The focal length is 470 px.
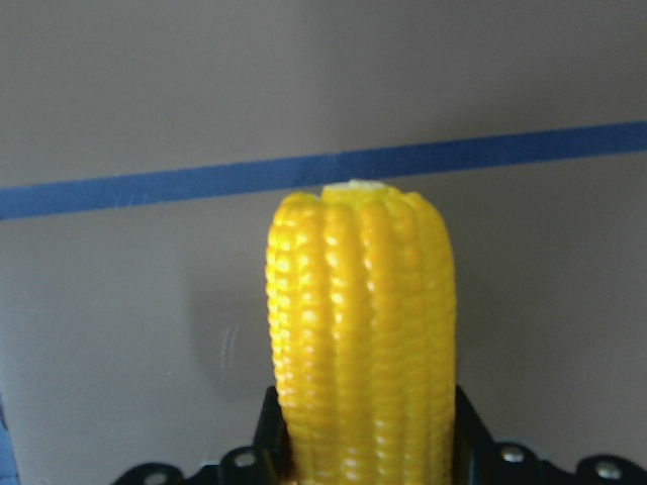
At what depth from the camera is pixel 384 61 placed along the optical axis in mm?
148

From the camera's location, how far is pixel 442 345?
12.2 centimetres

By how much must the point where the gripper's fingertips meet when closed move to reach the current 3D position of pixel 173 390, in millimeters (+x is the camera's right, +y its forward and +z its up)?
(-65, 0, 7)

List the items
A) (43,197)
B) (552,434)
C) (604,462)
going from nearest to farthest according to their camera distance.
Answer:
1. (604,462)
2. (43,197)
3. (552,434)

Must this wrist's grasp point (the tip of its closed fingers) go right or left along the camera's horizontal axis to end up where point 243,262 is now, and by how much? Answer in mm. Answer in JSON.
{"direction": "left", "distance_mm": 40}

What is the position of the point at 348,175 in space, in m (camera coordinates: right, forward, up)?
(0.007, 0.156, 0.022)

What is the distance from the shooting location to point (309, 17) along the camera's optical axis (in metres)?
0.143

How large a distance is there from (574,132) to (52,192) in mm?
174

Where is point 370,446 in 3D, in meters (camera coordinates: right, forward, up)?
(0.011, 0.119, -0.052)

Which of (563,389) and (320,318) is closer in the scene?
(320,318)

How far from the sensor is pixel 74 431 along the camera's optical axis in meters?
0.160

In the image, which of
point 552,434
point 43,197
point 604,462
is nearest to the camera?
point 604,462

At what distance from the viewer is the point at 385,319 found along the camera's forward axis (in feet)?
0.371

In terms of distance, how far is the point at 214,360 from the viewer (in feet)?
0.527

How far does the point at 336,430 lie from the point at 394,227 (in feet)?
0.175

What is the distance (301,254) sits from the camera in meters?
0.114

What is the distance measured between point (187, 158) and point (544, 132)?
119 millimetres

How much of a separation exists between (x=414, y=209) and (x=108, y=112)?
0.323 feet

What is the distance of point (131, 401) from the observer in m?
0.161

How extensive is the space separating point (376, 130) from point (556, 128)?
0.061 metres

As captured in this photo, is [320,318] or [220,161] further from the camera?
[220,161]

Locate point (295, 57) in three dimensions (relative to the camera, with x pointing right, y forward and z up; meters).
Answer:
(-0.010, 0.145, 0.057)

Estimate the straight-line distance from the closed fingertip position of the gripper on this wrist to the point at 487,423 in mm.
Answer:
49

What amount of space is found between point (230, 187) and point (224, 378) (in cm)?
6.5

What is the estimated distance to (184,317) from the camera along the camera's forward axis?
15.9cm
